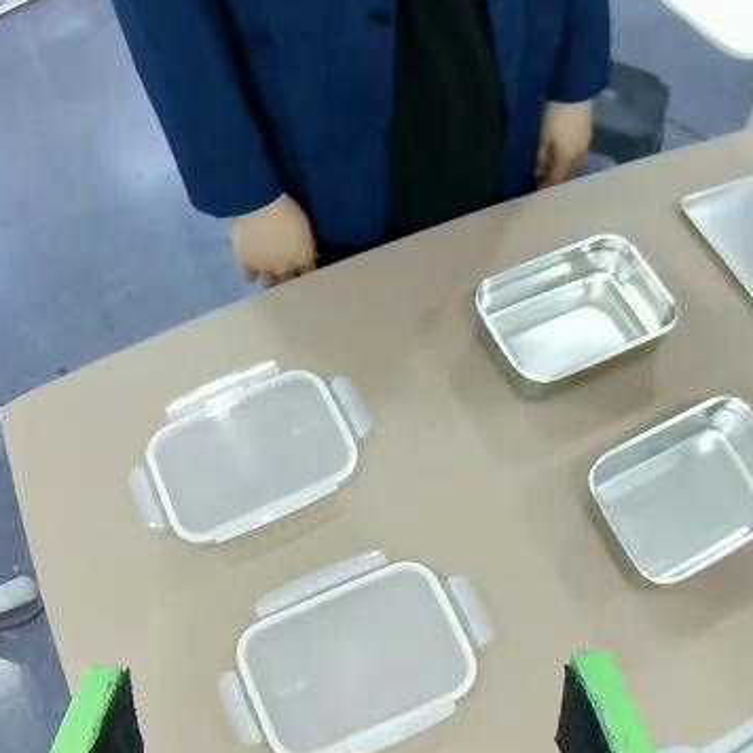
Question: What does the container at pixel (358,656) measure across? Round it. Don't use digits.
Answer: Sixteen centimetres.

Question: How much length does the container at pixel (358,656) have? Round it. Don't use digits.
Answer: Twenty-four centimetres.

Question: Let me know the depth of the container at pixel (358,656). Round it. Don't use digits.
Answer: Sixty-four centimetres.

